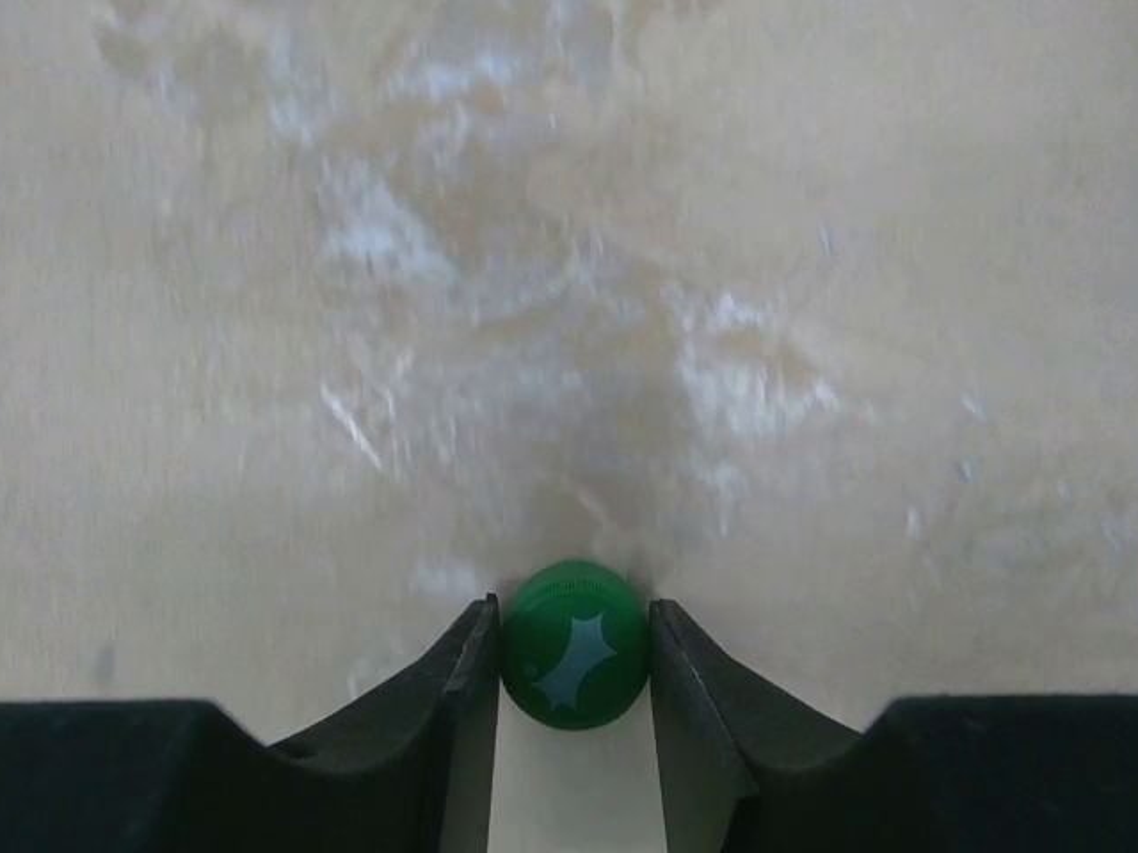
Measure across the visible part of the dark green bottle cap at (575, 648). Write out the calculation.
Real size ~ 3.1 cm
Edges: (575, 560), (575, 729)
Size in pixels = 729 - 560 = 169 px
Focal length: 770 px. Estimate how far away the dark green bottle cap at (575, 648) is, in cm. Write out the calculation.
Distance from the camera = focal length * real size / size in pixels = 770 * 3.1 / 169 = 14.1 cm
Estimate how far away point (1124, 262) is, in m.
0.150
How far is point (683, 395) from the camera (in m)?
0.153
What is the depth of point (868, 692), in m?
0.158
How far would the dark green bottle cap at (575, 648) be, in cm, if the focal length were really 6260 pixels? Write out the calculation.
Distance from the camera = focal length * real size / size in pixels = 6260 * 3.1 / 169 = 114.8 cm
